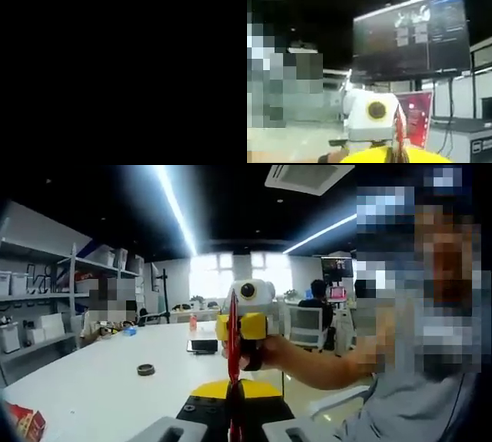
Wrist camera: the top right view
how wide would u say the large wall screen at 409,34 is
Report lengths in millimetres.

Approx. 342 mm.

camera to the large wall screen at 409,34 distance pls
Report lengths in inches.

Approx. 33.3 in.

